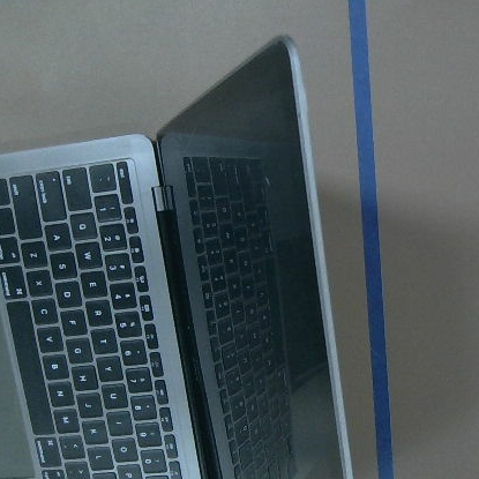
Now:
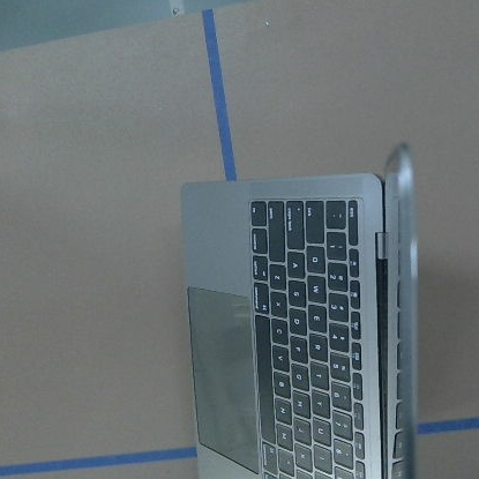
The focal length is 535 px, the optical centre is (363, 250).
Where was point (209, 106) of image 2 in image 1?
[346, 106]
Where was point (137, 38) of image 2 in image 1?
out of view
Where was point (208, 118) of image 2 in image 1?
[343, 123]
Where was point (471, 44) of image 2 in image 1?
out of view
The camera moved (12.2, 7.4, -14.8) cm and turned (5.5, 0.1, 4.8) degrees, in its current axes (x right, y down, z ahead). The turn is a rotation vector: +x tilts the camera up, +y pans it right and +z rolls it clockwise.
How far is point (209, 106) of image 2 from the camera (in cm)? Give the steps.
Match in image 1: (346, 106)
Lens distortion: small
Without the rotation = (346, 106) rotated by (-5.5, -0.1, -4.8) degrees = (336, 162)
Parallax in x = 336 - 209 = 127 px
Pixels from centre = 336 - 363 = -27 px
Depth = (focal length * move right - pixels from centre * move ahead) / parallax = (535 * 12.2 - (-27) * (-14.8)) / 127 = (6527 - 399.6) / 127 = 6127.4 / 127 = 48.2 cm
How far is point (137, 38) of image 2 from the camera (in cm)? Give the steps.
Match in image 1: out of view, so can't triangulate
Estimated depth: about 48.7 cm
